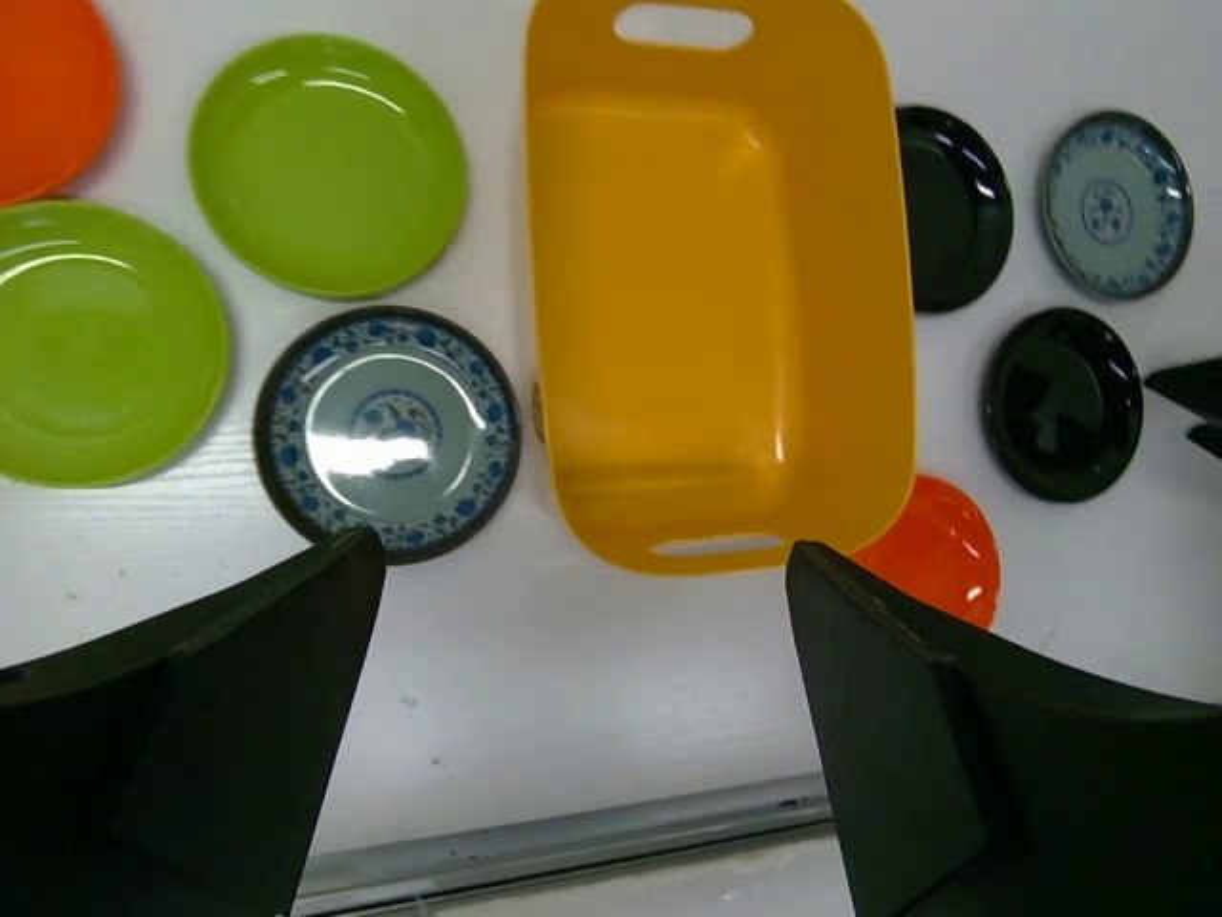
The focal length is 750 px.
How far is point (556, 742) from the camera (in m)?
0.472
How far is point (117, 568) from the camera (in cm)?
40.7
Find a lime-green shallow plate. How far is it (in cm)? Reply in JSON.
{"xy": [329, 161], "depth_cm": 43.4}
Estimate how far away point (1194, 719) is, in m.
0.047
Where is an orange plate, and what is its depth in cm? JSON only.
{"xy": [62, 90], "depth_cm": 39.7}
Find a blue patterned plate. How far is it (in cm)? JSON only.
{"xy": [388, 430], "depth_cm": 44.4}
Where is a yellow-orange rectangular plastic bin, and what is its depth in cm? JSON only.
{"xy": [722, 295], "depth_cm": 50.3}
